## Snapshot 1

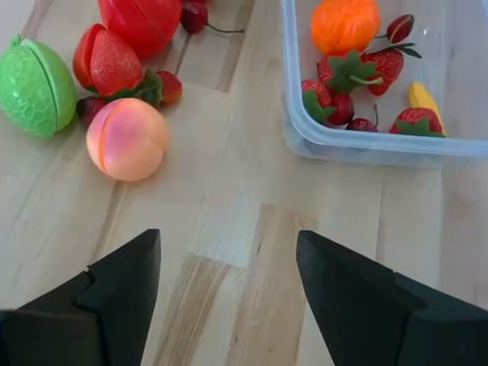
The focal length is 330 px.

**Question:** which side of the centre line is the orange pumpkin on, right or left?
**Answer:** right

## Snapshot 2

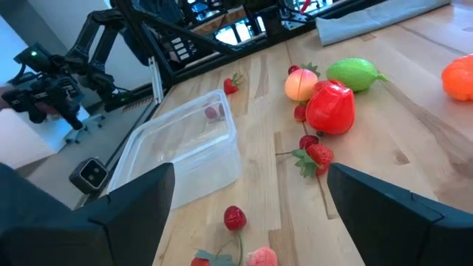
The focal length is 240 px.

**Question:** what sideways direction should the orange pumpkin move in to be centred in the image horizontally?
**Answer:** left

